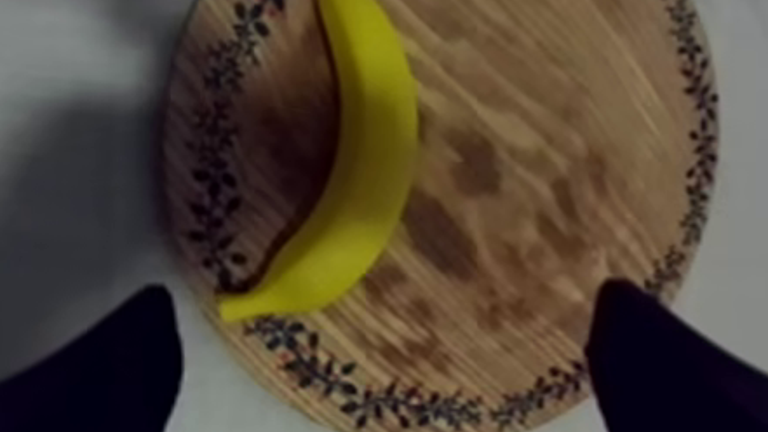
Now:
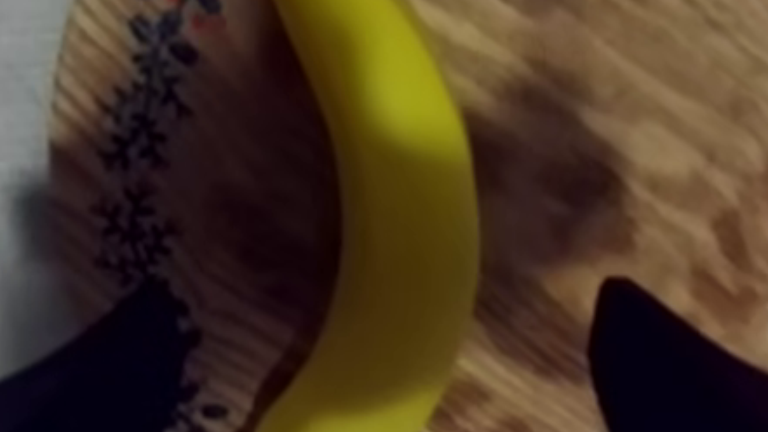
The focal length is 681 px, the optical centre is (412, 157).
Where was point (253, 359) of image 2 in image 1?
[268, 224]
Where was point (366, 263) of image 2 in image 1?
[356, 150]
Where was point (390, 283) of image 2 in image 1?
[369, 161]
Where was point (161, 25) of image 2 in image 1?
[251, 10]
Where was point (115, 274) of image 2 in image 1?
[196, 153]
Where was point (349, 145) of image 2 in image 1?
[354, 84]
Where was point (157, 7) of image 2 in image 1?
[251, 0]
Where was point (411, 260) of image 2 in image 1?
[382, 148]
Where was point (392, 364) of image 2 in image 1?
[365, 211]
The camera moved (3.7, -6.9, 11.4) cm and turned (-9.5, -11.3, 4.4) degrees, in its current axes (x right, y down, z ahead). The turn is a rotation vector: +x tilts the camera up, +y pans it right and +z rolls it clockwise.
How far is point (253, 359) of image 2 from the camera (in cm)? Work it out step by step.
Same point in image 1: (268, 224)
Lens distortion: too large to triangulate
Depth by eye: about 16.7 cm
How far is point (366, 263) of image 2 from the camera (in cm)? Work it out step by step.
Same point in image 1: (356, 150)
Lens distortion: small
Without the rotation = (356, 150) rotated by (9.5, 11.3, -4.4) degrees = (486, 35)
Shift in y = 35 - 263 = -228 px
Pixels from centre = 35 - 157 = -122 px
Depth = (focal length * move down - pixels from centre * move ahead) / shift = (681 * (-6.9) - (-122) * 11.4) / (-228) = (-4698.9 - (-1390.8)) / (-228) = -3308.1 / (-228) = 14.5 cm
